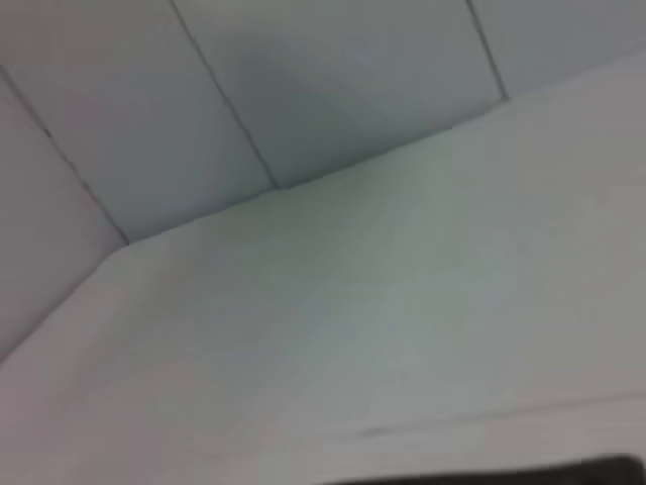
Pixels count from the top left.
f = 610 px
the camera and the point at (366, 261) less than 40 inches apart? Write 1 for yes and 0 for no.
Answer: 1
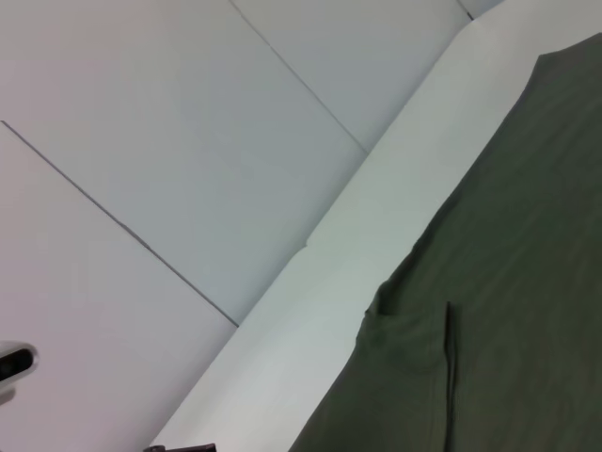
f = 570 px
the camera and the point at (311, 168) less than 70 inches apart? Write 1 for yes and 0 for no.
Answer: 1
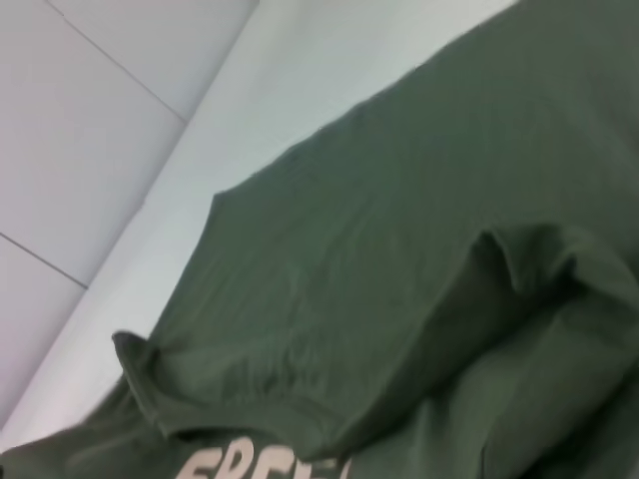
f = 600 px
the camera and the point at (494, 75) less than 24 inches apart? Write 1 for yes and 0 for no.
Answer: 1
